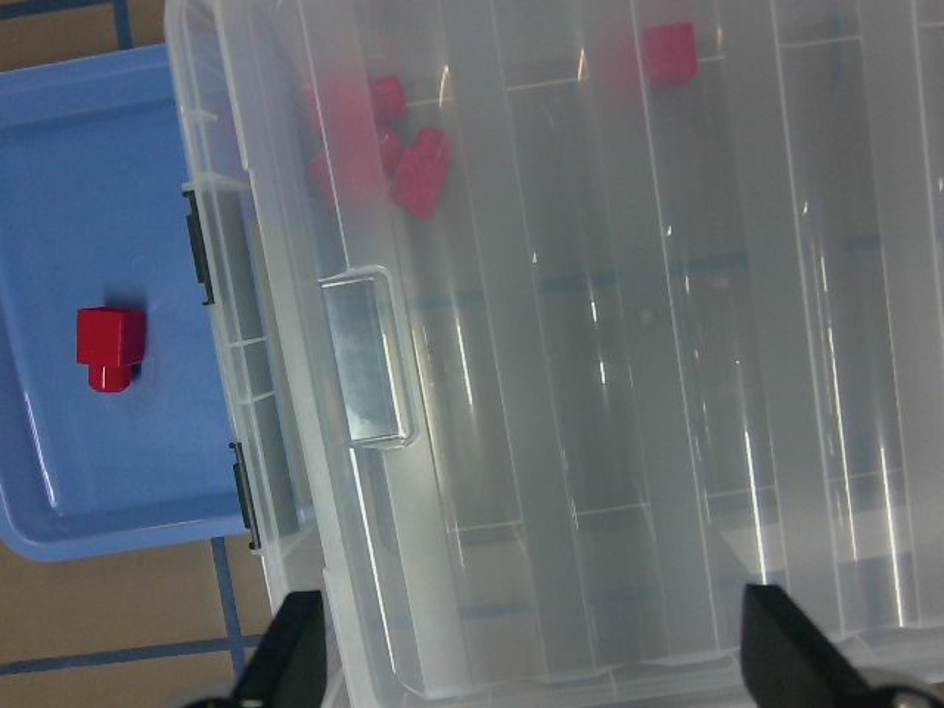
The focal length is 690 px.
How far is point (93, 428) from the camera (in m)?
0.497
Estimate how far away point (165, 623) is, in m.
0.511
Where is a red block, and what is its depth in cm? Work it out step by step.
Location: (111, 347)
Endpoints: (111, 307), (111, 393)
Size in the image = 393 − 307 = 86 px
Real size ≈ 5.9 cm
Depth = focal length × real size ÷ size in the image = 690 × 5.9 ÷ 86 = 47.3 cm
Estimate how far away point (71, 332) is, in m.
0.489
